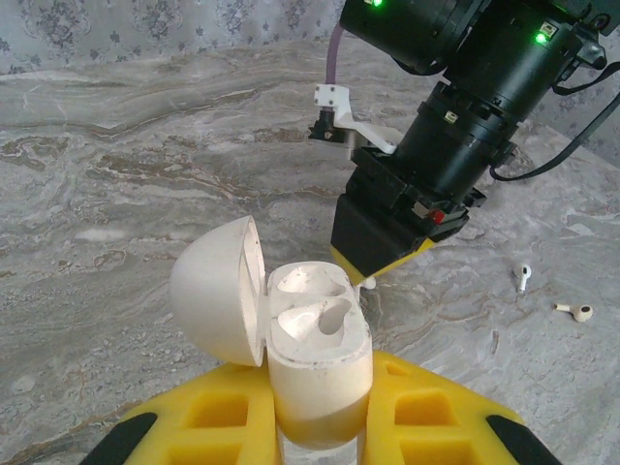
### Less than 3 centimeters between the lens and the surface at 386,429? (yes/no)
No.

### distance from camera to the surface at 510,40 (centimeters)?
It's about 18.8 centimeters away.

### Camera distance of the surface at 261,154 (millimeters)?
402 millimeters or so.

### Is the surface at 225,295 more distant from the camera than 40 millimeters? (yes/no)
Yes.

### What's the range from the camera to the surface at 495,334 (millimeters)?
The camera is 315 millimeters from the surface at 495,334.

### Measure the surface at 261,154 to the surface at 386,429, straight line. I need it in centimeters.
Close to 36.5 centimeters.

